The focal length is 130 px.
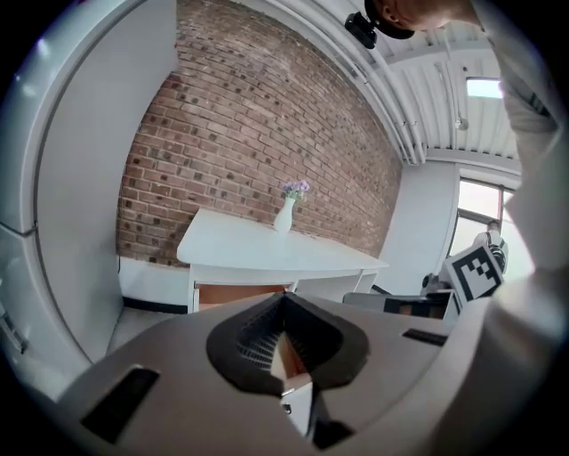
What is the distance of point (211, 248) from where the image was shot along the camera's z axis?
0.268 m

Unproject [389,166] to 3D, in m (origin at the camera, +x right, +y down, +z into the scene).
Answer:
(1.709, -1.000, 1.738)

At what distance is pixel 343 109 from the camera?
100.8 cm

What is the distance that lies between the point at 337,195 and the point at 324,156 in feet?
1.280

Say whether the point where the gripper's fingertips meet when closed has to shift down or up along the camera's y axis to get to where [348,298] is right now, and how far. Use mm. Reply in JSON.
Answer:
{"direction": "down", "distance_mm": 35}

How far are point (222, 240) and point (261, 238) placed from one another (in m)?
0.190

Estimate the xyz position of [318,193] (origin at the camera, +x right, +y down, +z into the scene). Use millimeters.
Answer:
(292, -290, 1106)

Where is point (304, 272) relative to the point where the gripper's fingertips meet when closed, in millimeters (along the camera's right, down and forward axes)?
(62, 105, 342)

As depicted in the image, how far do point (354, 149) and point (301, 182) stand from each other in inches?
38.11

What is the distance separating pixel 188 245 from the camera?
239 mm

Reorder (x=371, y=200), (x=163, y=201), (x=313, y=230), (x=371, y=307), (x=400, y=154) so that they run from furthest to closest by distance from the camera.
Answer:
(x=400, y=154) > (x=371, y=200) > (x=313, y=230) > (x=163, y=201) > (x=371, y=307)

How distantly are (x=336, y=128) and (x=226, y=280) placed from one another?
4.621 ft

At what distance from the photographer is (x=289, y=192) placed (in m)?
0.747

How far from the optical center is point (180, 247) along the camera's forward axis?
0.706 feet

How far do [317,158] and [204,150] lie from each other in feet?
2.694

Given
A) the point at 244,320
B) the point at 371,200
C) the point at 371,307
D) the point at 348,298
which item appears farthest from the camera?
the point at 371,200

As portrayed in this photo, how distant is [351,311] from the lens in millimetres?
63

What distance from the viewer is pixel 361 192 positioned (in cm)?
143.6

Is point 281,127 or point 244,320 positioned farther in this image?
point 281,127

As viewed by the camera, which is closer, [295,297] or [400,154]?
[295,297]

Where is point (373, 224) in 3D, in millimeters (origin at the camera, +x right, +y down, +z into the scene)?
(1358, -43, 1823)

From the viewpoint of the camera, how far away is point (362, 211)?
1.543 metres

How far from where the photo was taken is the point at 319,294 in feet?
3.072

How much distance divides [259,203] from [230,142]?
1.350 feet

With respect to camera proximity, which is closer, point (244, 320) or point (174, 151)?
point (244, 320)

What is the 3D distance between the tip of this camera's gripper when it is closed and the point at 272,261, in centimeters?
21.6

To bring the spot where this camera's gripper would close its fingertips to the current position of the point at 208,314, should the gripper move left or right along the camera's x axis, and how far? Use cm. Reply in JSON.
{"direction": "left", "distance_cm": 5.0}
